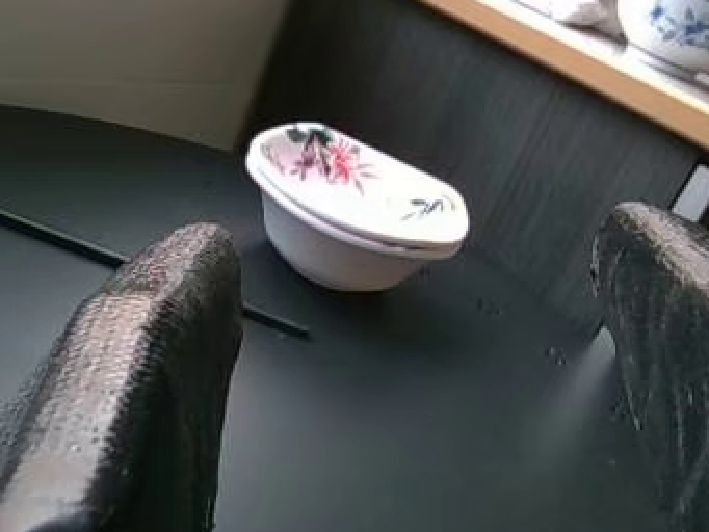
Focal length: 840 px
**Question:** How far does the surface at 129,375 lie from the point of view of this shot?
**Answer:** 67mm

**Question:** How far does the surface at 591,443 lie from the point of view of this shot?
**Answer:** 464mm

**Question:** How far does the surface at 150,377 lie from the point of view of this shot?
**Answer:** 68mm

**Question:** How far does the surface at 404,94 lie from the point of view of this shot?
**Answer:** 698mm

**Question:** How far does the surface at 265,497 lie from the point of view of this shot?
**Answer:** 332mm

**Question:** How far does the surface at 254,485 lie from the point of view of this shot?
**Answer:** 336mm

